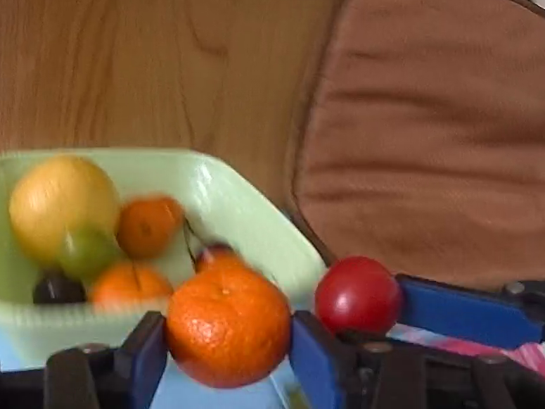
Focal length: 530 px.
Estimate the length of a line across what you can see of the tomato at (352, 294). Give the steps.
Real size ≈ 3.0 cm
Endpoints: (314, 293), (402, 297)
Size in pixels = √((402 - 314)² + (297 - 293)²) = 88 px
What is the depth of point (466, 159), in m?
0.482
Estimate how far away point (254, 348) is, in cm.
14.1
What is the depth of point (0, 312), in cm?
18.5
